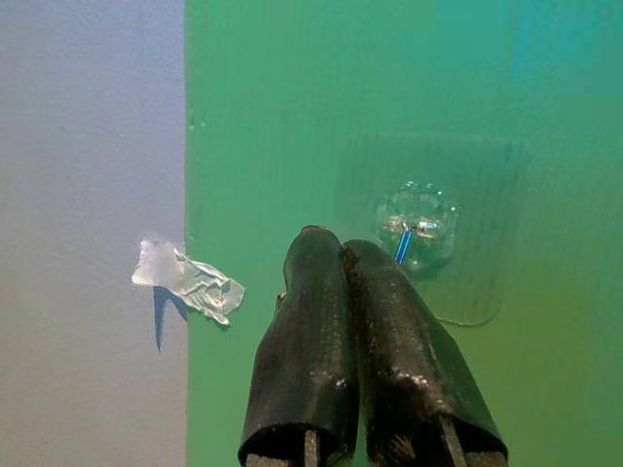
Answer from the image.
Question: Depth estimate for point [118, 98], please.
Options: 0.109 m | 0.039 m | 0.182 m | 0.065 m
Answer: 0.182 m

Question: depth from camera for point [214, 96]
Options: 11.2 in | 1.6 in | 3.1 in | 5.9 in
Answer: 5.9 in

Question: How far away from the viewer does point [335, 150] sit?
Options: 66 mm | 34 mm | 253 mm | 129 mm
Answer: 129 mm

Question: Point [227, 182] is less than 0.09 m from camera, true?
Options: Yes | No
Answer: No

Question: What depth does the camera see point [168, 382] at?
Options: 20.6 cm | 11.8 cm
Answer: 20.6 cm

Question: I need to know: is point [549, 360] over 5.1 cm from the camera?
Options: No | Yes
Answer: Yes

